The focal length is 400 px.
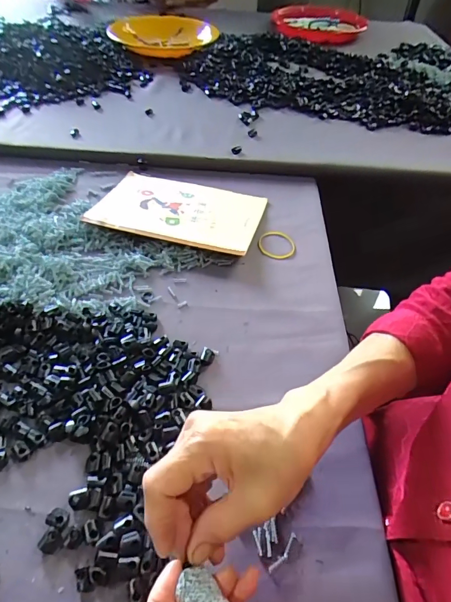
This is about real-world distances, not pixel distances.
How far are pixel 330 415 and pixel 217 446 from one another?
0.080m

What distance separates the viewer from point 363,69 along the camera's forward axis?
2.861ft

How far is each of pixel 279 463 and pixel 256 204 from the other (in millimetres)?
410

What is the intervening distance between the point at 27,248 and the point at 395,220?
55.0cm

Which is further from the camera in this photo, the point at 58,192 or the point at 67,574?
the point at 58,192

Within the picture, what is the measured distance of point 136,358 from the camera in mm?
376

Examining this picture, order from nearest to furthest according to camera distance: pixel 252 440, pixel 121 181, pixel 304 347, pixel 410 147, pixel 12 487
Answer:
pixel 252 440, pixel 12 487, pixel 304 347, pixel 121 181, pixel 410 147

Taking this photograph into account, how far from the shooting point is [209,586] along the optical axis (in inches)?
8.94

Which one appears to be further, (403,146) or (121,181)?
(403,146)

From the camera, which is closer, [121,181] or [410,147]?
[121,181]

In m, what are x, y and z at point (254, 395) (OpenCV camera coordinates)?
(0.026, 0.086, 0.371)

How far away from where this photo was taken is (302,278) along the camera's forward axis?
47.1 cm

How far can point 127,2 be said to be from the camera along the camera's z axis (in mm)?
1311

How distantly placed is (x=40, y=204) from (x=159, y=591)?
468 millimetres

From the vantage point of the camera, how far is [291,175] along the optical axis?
2.064 ft

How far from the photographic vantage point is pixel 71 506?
0.296 meters

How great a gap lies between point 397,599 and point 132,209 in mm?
473

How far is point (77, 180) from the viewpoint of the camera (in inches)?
23.41

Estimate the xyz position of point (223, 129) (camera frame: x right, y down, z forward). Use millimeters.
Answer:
(-3, -300, 707)

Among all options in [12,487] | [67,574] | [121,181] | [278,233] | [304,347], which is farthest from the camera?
[121,181]

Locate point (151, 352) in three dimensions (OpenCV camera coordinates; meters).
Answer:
(-0.070, 0.049, 0.380)

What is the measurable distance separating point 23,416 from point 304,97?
0.714 meters

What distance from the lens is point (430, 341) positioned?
306mm
